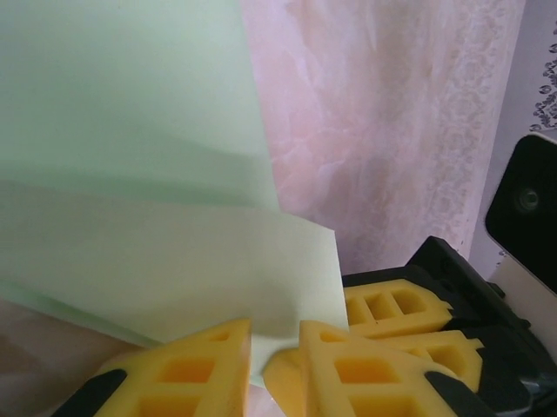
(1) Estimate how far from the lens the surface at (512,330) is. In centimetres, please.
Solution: 10.6
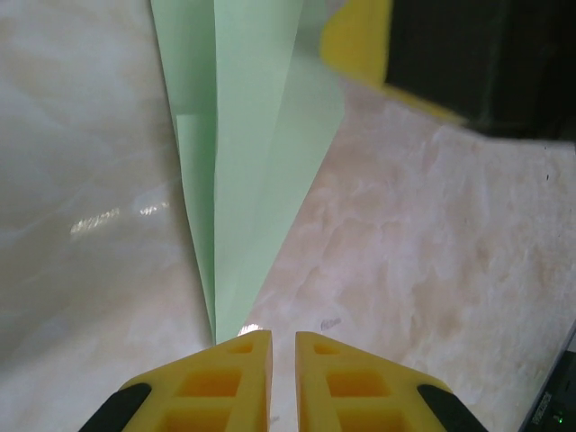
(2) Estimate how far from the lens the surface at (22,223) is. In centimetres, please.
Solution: 10.5
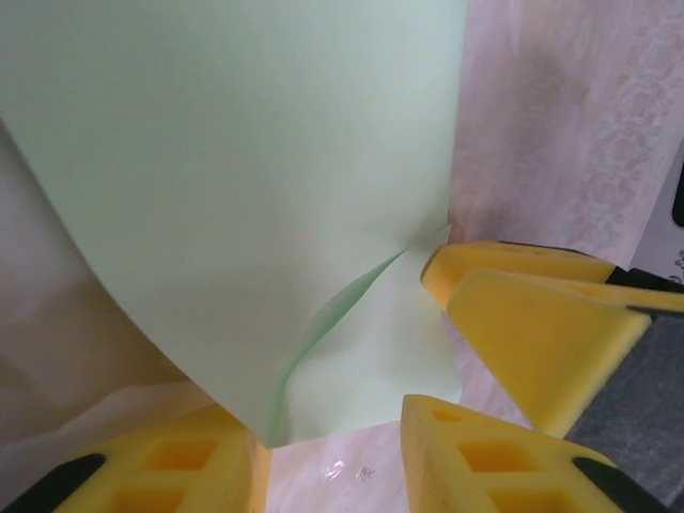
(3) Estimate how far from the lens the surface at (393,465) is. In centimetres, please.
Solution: 18.3
